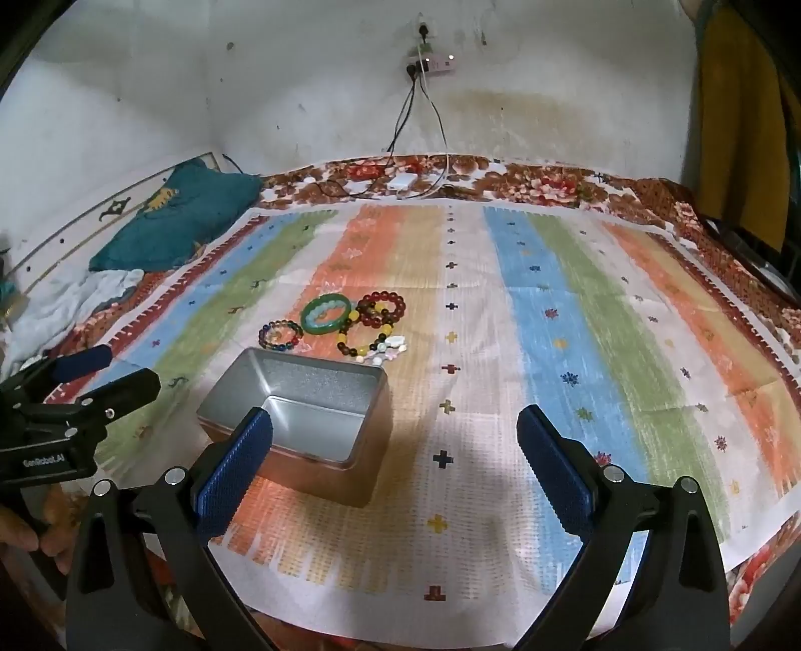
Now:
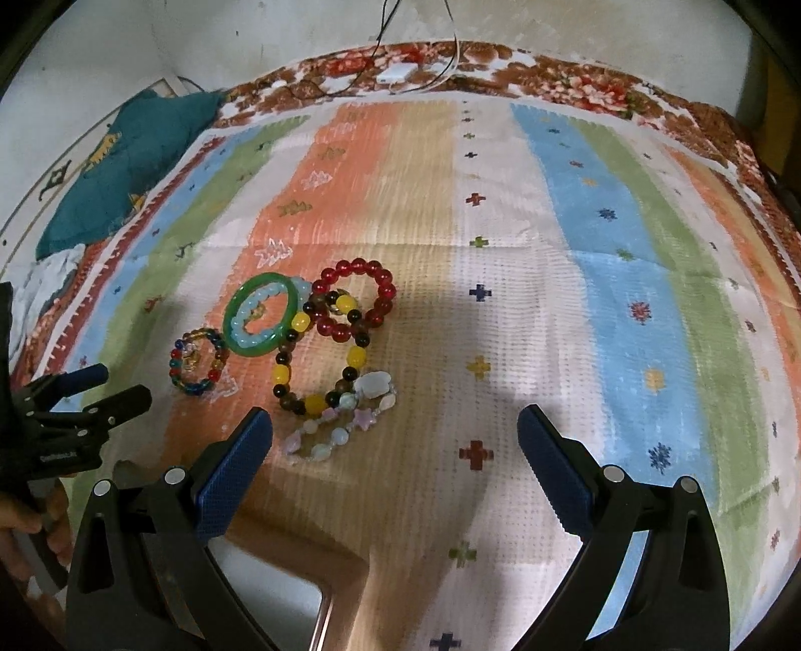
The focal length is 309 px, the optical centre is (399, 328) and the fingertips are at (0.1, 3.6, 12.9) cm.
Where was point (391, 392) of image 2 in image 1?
[404, 344]
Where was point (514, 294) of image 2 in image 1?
[470, 307]
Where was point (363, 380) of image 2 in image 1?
[390, 339]
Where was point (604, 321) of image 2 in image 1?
[523, 317]
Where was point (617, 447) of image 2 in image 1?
[534, 369]
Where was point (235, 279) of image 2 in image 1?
[303, 300]
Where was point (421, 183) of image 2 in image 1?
[420, 259]
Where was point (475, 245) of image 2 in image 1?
[450, 287]
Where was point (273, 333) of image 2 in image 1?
[336, 321]
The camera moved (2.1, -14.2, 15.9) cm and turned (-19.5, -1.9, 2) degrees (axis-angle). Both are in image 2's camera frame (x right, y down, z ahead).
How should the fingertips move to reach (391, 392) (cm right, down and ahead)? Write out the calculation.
Match in image 1: (404, 344)
Lens distortion: small
With the camera's turn undone = (404, 344) rotated by (19.5, 1.9, -2) degrees = (413, 236)
Parallax in y = 236 - 392 = -156 px
Pixels from centre = 236 - 328 = -92 px
Depth = (focal length × move down - pixels from centre × move ahead) / parallax = (309 × (-14.2) - (-92) × 15.9) / (-156) = (-4387.8 - (-1462.8)) / (-156) = -2925 / (-156) = 18.8 cm
Right of the camera = (x - centre x) × depth / focal length = (391 - 399) × 18.8 / 309 = -0.5 cm
Down from the camera = (y - centre y) × depth / focal length = (392 - 328) × 18.8 / 309 = 3.9 cm
From the fingertips = (right, down, depth) - fingertips = (-0.5, 3.9, 18.8) - (0.1, 3.6, 12.9) = (-0.6, 0.3, 5.9) cm
Would closing now pinch that exact spot? no
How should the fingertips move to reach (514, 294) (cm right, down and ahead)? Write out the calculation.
Match in image 1: (470, 307)
Lens distortion: small
With the camera's turn undone = (470, 307) rotated by (19.5, 1.9, -2) degrees = (485, 191)
Parallax in y = 191 - 294 = -103 px
Pixels from centre = 191 - 328 = -137 px
Depth = (focal length × move down - pixels from centre × move ahead) / parallax = (309 × (-14.2) - (-137) × 15.9) / (-103) = (-4387.8 - (-2178.3)) / (-103) = -2209.5 / (-103) = 21.5 cm
Right of the camera ≈ 8.5 cm
Down from the camera ≈ -2.5 cm
From the fingertips = (right, down, depth) - fingertips = (8.5, -2.5, 21.5) - (0.1, 3.6, 12.9) = (8.4, -6.1, 8.6) cm
Would closing now pinch that exact spot? no
